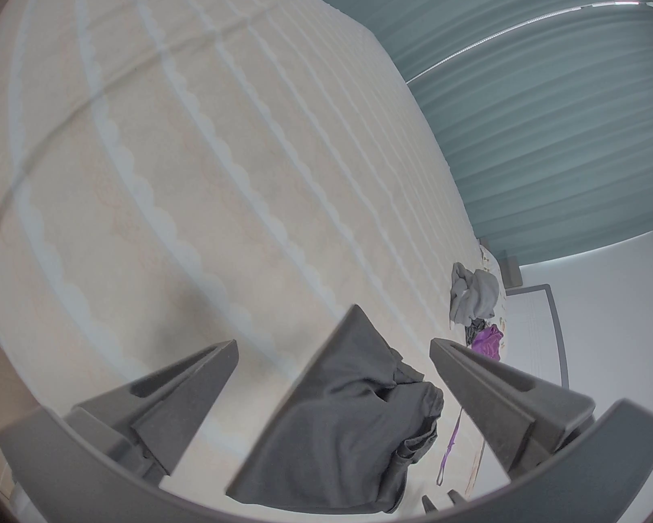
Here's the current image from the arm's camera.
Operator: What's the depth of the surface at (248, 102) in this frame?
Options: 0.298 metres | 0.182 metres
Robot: 0.182 metres
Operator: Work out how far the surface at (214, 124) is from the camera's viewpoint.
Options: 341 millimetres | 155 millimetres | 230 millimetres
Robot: 155 millimetres
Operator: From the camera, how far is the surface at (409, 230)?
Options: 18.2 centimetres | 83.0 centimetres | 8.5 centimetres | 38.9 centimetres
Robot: 38.9 centimetres
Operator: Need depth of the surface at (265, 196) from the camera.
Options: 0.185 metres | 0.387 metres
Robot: 0.185 metres
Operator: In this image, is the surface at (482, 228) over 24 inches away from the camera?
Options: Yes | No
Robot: Yes
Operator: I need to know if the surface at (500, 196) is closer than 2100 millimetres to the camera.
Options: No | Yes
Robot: Yes
